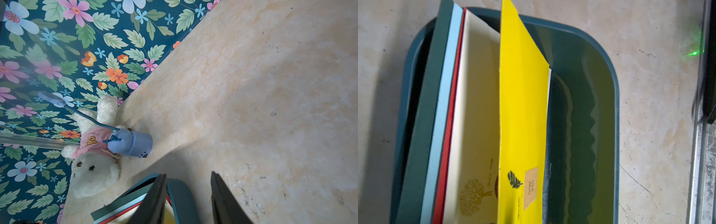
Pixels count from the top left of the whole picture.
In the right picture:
* **depth to the smooth yellow envelope @ (x=522, y=91):** 9.9 cm
* **closest to lens, point (x=652, y=167) or point (x=401, y=124):** point (x=401, y=124)
* **point (x=436, y=68) depth (from camera):** 10.1 cm
* **distance from camera to point (x=438, y=115):** 9.9 cm
* **farther from lens, point (x=384, y=163) or point (x=466, y=29):** point (x=384, y=163)
* **point (x=652, y=167) distance from the smooth yellow envelope @ (x=522, y=91):** 23.1 cm
* **point (x=536, y=94) distance from lens:** 12.1 cm
